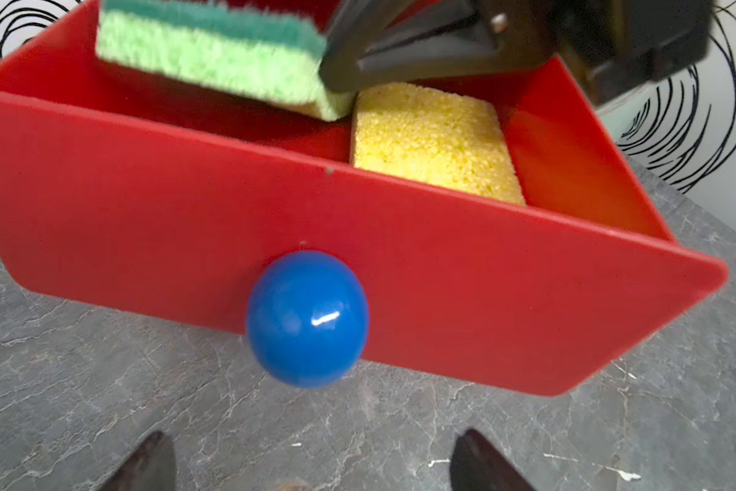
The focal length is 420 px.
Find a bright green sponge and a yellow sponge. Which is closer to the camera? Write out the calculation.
Bright green sponge: at (247, 52), depth ≈ 13.2 cm
Yellow sponge: at (428, 135), depth ≈ 18.3 cm
Compare the depths: 13.2 < 18.3
Answer: bright green sponge
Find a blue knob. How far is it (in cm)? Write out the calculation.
Location: (309, 308)
Endpoints: (246, 319), (368, 319)
Span in the image = 368 − 246 = 122 px
True span ≈ 2.8 cm
Distance = focal length × true span / span in the image = 420 × 2.8 / 122 = 9.6 cm
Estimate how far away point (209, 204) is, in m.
0.102
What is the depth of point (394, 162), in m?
0.167
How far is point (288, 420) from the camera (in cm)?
26.6
